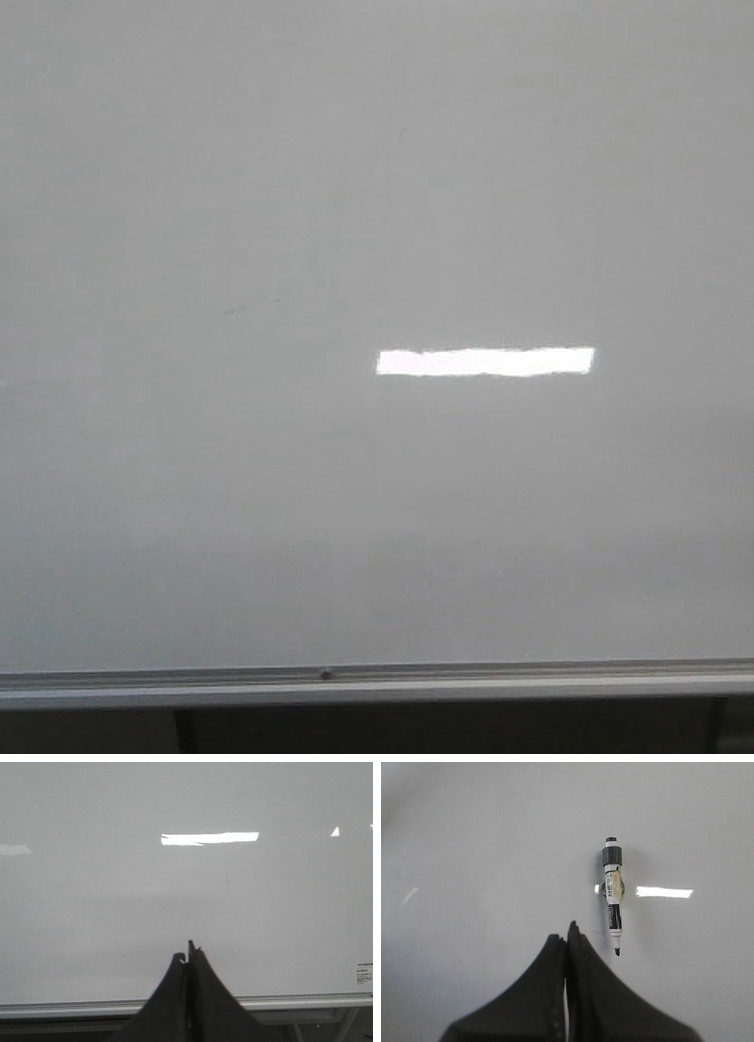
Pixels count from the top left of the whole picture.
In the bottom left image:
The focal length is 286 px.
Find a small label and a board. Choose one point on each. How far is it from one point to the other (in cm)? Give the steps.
Small label: pixel (363, 972), depth ≈ 36.2 cm
Board: pixel (186, 878), depth ≈ 34.6 cm
Offset across the image ≈ 24.9 cm
Depth offset = 36.2 - 34.6 = 1.6 cm
Straight-line distance = sqrt(offset across the image^2 + depth offset^2) = sqrt(24.9^2 + 1.6^2) = 25.0 cm
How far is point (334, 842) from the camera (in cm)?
34.2
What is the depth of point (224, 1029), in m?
0.07
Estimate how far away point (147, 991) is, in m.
0.36
